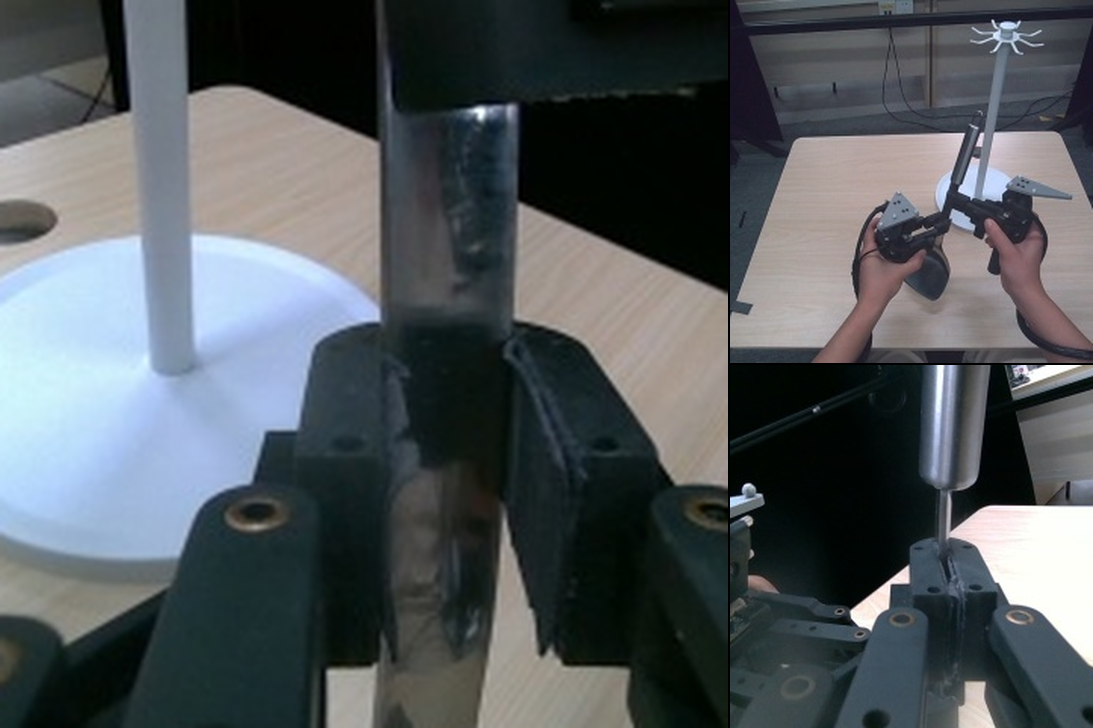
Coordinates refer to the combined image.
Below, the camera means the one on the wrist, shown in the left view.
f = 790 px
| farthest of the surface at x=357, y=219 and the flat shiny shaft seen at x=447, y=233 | The surface at x=357, y=219 |
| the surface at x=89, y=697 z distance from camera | 65 mm |
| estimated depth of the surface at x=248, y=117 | 574 mm |
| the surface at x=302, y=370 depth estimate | 347 mm |
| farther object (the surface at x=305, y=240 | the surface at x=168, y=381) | The surface at x=305, y=240 |
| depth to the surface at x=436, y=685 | 93 mm |
